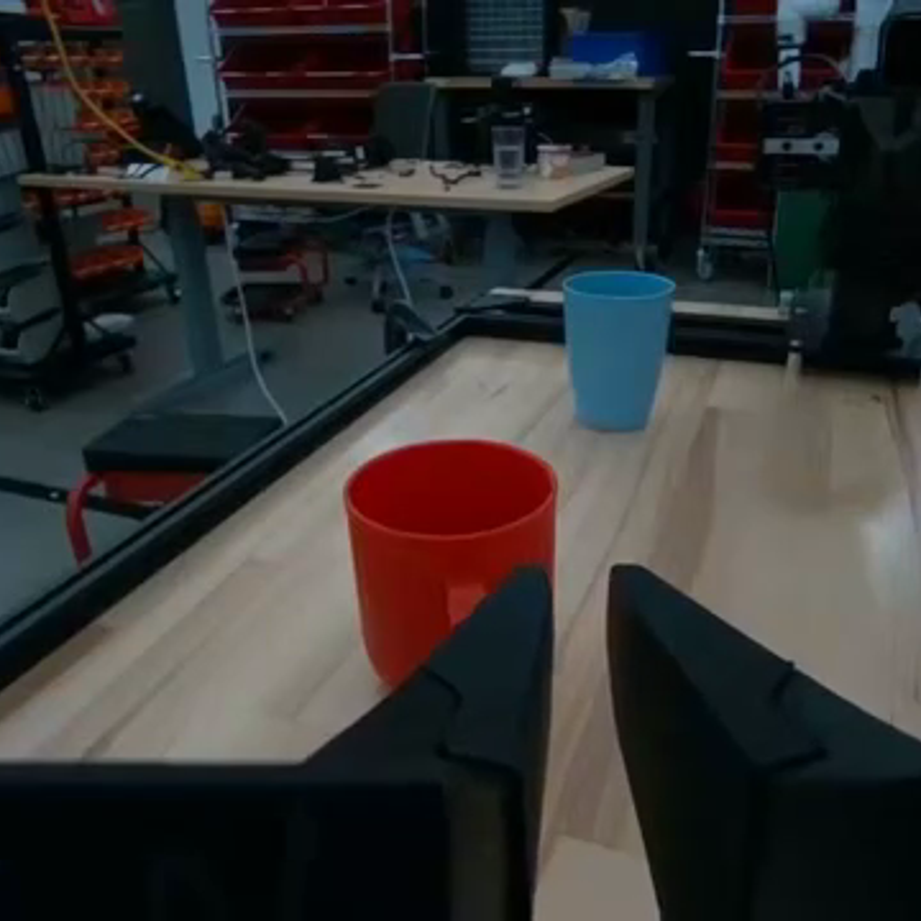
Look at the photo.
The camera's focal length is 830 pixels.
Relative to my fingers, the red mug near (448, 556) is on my left.
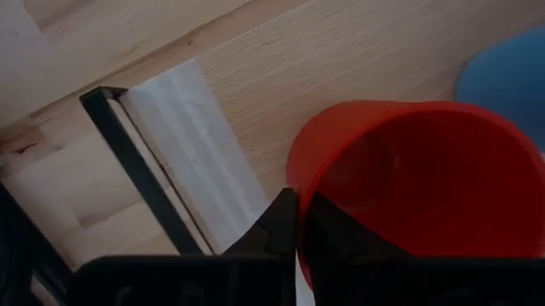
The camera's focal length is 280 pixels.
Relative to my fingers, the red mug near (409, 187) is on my right.
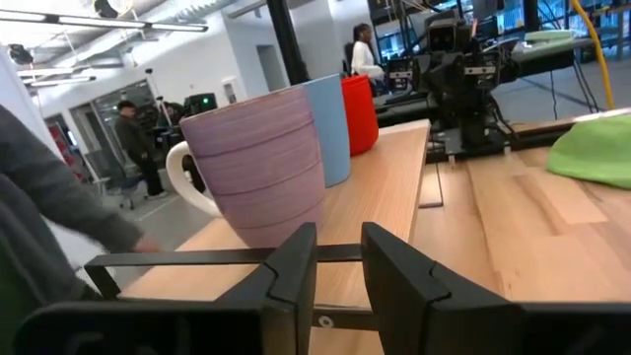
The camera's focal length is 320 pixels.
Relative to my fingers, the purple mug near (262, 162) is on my left.
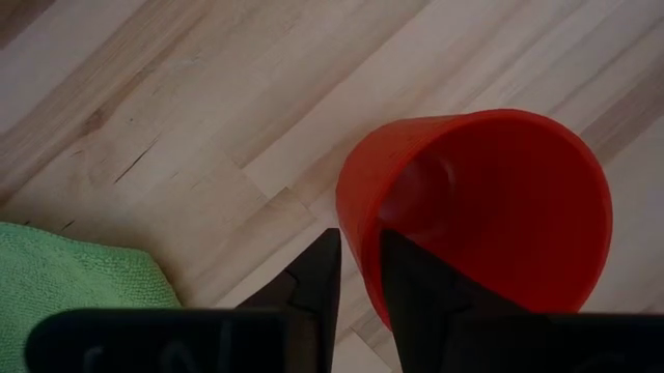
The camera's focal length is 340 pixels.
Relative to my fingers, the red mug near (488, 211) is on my right.
